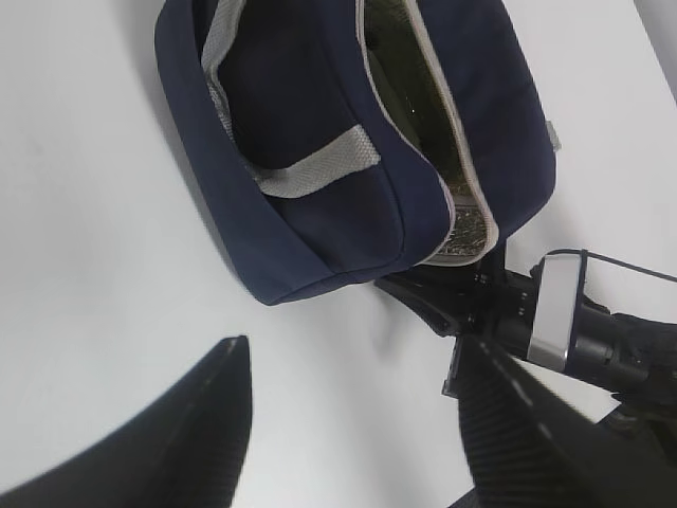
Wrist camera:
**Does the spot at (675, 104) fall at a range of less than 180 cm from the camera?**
Yes

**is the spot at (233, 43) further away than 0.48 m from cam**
No

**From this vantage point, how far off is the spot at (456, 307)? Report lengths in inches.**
Approx. 14.6 in

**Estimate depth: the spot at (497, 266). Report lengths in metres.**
Approx. 0.368 m

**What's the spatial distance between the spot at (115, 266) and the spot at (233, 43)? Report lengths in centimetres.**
Approx. 19.6 cm

